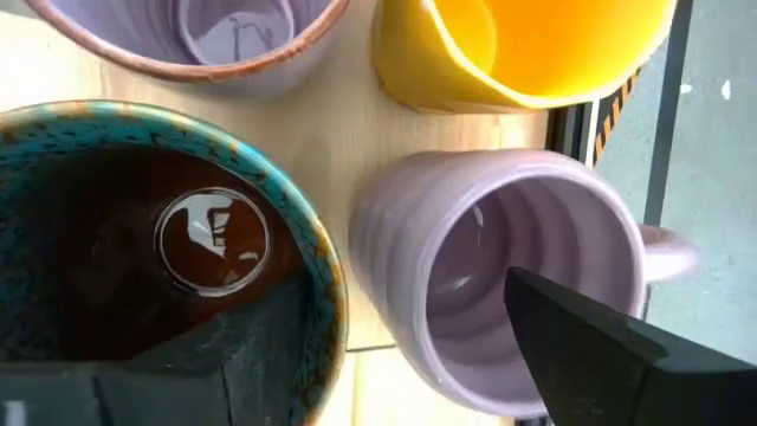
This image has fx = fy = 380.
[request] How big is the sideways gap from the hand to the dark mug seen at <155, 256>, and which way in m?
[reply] left by 0.116
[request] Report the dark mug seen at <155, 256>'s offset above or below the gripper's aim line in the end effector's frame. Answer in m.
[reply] down by 0.027
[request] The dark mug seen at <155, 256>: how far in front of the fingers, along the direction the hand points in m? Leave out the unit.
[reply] 0.067
